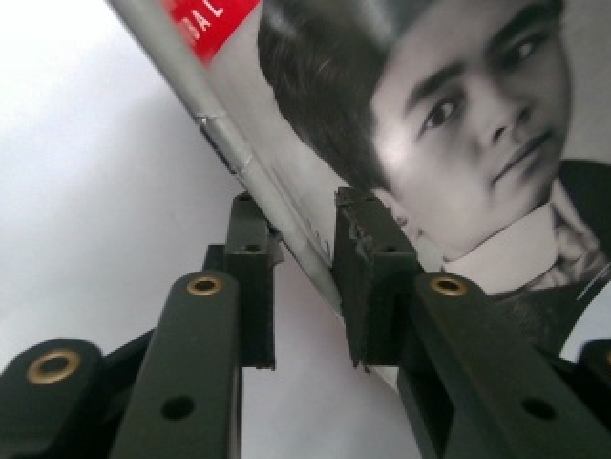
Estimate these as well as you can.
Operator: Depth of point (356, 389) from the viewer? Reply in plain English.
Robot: From where the picture was taken, point (356, 389) is about 192 mm away.
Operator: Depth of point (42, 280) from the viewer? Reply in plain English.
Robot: From where the picture was taken, point (42, 280) is about 190 mm away.
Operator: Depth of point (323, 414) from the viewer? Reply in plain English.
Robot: From where the picture was taken, point (323, 414) is about 184 mm away.
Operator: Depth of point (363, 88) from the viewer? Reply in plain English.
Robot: From where the picture was taken, point (363, 88) is about 136 mm away.
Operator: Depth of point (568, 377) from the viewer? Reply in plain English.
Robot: From where the picture was taken, point (568, 377) is about 67 mm away.
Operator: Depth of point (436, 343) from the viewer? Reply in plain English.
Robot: From where the picture was taken, point (436, 343) is about 66 mm away.
